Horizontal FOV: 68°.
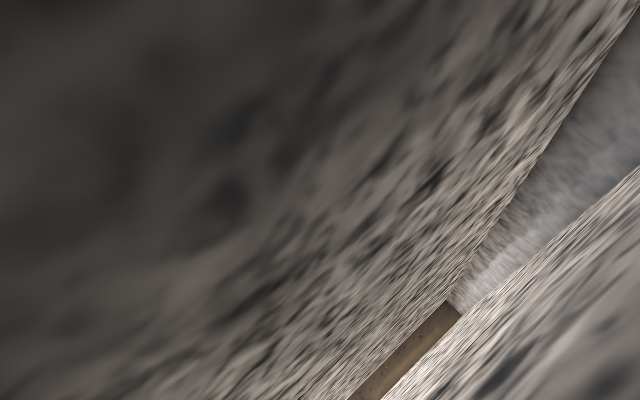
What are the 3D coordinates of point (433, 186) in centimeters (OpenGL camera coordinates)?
(8.1, 1.0, -34.0)

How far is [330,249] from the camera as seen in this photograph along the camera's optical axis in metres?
0.266

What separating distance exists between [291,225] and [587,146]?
1.799ft

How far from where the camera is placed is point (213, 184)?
0.135m

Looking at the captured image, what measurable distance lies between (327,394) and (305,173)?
0.979 metres

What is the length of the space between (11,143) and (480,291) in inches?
64.15

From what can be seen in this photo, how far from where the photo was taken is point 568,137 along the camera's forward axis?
0.626m

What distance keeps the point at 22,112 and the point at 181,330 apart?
13.4cm

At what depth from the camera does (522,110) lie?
1.232 ft

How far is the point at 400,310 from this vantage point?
0.868 m

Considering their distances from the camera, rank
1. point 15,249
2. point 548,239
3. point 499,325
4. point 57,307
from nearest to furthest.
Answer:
point 15,249, point 57,307, point 499,325, point 548,239

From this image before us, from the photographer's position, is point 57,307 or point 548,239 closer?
point 57,307

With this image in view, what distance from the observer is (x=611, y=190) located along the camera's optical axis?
604 millimetres

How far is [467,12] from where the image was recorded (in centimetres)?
17.5

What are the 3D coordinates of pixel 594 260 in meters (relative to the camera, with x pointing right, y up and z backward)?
(0.141, -0.031, -0.244)

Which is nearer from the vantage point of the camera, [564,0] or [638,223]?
[638,223]

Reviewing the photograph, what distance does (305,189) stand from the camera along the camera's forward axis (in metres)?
0.183

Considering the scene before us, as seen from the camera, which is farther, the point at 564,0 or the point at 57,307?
the point at 564,0

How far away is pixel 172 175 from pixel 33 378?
7.8 cm

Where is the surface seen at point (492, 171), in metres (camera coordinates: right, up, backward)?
(0.177, 0.029, -0.486)

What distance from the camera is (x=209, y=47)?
98 millimetres

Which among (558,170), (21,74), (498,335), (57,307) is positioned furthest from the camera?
(558,170)

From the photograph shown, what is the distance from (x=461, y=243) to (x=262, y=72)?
734 millimetres
